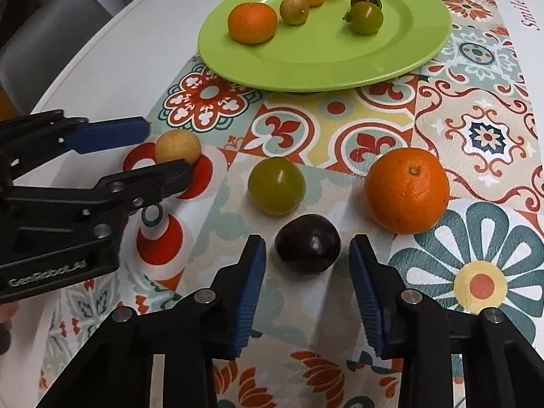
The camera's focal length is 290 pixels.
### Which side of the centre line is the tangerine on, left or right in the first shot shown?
right

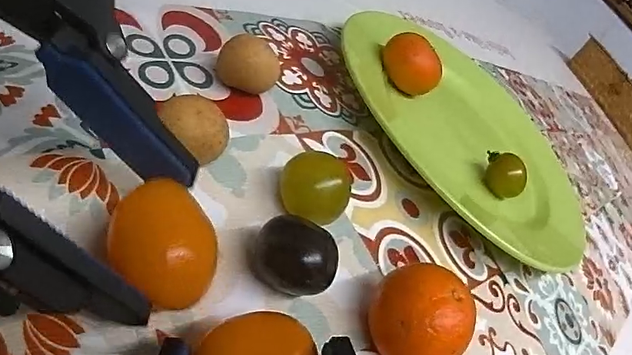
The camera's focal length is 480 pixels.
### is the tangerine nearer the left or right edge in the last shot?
right

